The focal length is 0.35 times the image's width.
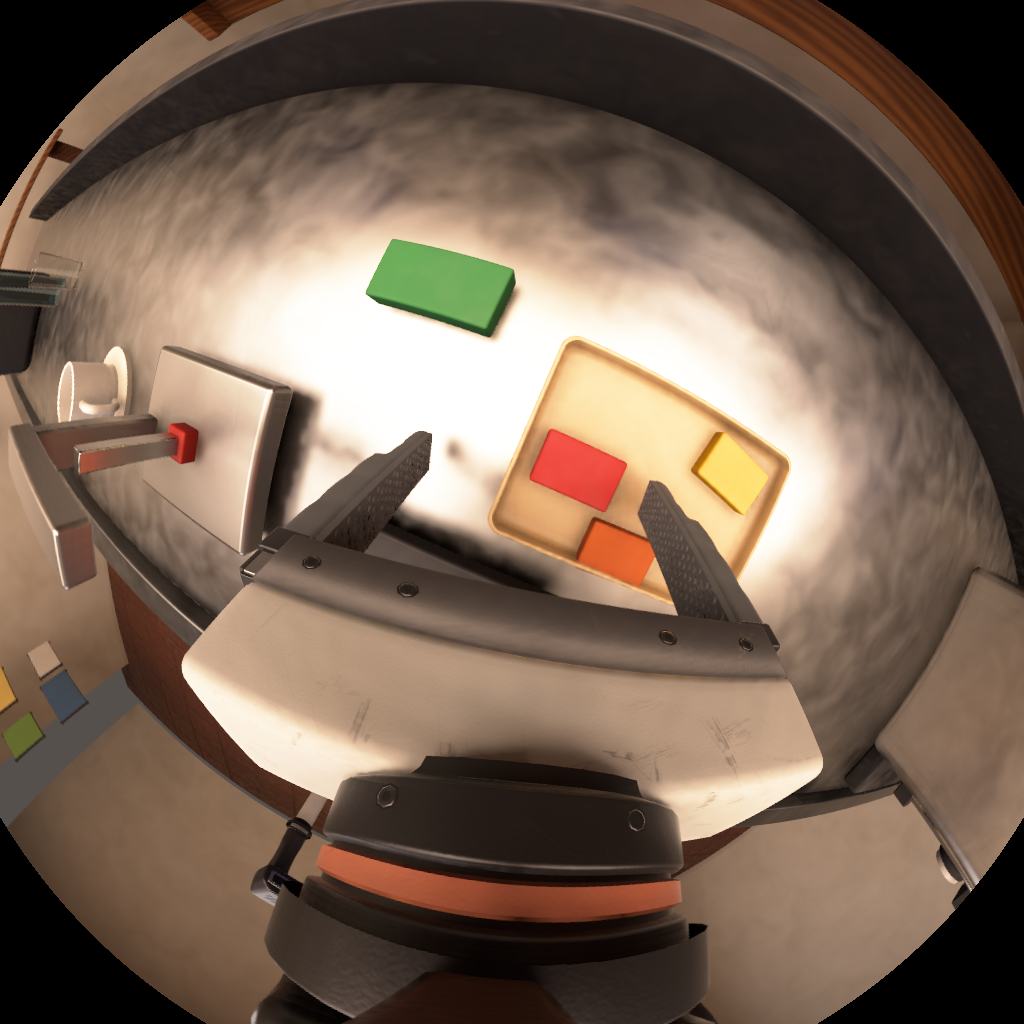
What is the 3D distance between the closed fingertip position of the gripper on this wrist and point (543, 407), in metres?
0.043

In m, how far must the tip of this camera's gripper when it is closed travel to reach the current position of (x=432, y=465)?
0.079

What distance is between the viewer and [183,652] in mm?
1799

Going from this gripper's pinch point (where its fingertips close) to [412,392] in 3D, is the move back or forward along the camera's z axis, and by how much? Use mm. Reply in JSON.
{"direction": "forward", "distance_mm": 24}

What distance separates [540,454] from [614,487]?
1.94 inches

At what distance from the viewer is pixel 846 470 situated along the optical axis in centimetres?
21.6

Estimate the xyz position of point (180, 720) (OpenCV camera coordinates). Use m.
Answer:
(-3.421, 2.152, 2.109)

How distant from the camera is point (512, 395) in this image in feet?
0.745

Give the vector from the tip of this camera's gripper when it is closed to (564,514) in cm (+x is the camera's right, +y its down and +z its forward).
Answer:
(1.8, 2.4, 2.3)

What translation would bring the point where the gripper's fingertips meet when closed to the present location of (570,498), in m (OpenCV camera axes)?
(0.022, 0.014, 0.021)

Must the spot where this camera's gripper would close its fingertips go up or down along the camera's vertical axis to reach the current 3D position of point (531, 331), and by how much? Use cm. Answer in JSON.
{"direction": "up", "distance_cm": 9.7}

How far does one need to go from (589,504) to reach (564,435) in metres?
0.044

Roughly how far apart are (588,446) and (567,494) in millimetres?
32

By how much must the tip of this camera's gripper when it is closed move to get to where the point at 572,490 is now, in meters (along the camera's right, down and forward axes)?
(0.021, 0.009, 0.007)

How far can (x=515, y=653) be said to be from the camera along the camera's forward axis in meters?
0.063

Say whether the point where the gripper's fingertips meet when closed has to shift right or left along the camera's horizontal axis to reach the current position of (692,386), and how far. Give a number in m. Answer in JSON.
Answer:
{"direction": "right", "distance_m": 0.109}

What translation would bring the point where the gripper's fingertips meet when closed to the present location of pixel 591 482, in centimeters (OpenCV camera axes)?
(3.2, 0.5, 0.5)

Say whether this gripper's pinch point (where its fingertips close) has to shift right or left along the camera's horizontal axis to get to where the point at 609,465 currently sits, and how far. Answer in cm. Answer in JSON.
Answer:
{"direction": "right", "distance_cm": 4.3}

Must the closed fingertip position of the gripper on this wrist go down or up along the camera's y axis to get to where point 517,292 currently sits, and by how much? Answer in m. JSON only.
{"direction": "up", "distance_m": 0.125}

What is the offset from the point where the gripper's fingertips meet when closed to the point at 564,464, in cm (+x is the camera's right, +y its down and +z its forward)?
(1.5, -0.6, 0.4)
